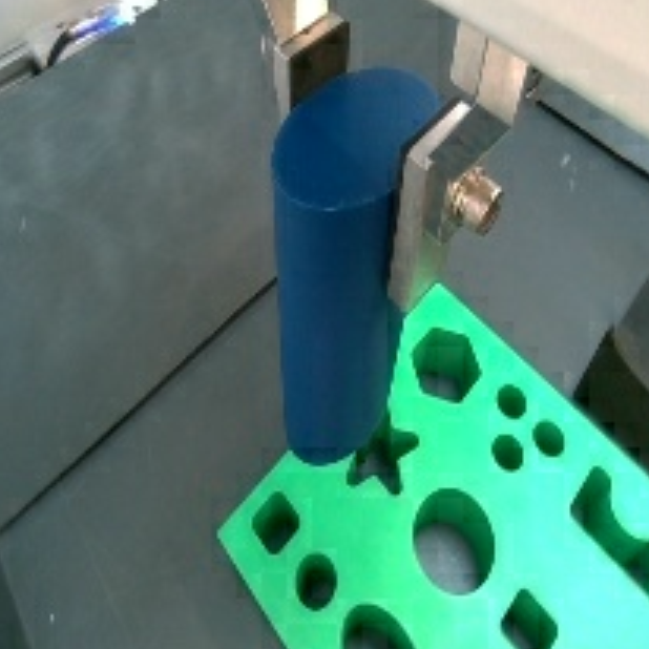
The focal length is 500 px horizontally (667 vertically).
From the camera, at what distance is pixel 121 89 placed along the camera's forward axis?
15.59 inches

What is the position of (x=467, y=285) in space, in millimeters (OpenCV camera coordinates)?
(139, -29, 478)

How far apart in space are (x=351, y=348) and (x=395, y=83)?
58 mm

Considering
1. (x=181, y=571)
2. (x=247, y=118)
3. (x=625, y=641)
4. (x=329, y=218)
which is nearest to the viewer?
(x=329, y=218)

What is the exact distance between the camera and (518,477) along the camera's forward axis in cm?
33.7

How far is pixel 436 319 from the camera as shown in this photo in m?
0.400

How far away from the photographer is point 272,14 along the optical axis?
0.123m

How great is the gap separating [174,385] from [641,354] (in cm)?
38.4

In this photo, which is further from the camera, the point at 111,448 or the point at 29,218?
the point at 111,448

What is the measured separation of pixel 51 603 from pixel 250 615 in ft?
0.490

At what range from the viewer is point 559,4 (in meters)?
0.062

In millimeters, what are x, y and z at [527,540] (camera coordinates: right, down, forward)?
(132, 105, 318)

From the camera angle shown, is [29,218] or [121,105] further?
[121,105]

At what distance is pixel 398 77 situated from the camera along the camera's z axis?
14.1cm

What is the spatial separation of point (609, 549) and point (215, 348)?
33.9cm

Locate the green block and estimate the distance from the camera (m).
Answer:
(467, 521), 0.352 m

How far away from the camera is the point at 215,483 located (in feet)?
1.312

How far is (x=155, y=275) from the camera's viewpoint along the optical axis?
428 millimetres
